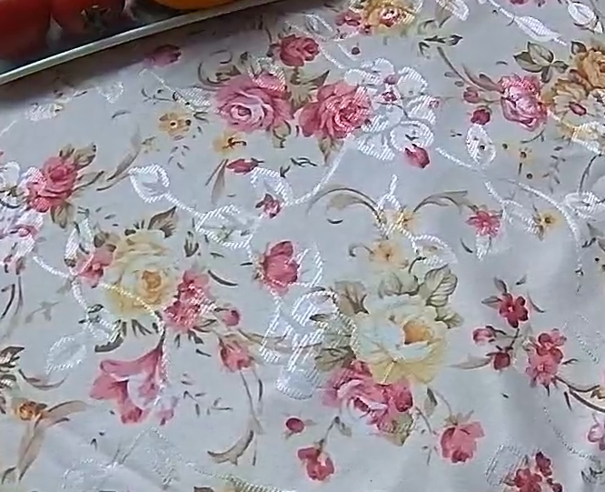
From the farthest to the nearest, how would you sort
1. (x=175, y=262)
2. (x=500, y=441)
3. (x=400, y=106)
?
1. (x=400, y=106)
2. (x=175, y=262)
3. (x=500, y=441)

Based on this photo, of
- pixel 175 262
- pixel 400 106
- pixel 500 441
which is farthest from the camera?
pixel 400 106

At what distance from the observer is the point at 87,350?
21.2 centimetres

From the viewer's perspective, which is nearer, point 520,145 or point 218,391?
point 218,391

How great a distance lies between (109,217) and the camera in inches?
9.15

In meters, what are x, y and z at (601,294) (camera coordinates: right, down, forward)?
(0.104, 0.014, 0.219)

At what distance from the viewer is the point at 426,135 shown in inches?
9.64

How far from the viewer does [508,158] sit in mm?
240

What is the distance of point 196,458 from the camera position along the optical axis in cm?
19.7

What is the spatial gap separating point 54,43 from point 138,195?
90 millimetres

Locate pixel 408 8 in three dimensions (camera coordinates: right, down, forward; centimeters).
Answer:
(4.6, -10.0, 27.2)

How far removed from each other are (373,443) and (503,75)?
0.498 ft

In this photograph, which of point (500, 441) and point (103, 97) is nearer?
point (500, 441)

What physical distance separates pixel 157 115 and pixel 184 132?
14 millimetres

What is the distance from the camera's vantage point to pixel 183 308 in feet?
0.71

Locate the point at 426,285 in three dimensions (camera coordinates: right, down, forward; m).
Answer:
(0.041, 0.012, 0.219)

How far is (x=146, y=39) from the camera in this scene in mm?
271

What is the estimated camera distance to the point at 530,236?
22.8cm

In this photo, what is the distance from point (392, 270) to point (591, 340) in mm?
72

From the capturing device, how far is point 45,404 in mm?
204

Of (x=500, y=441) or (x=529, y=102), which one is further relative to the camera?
(x=529, y=102)

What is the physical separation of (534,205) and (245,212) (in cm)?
10.2
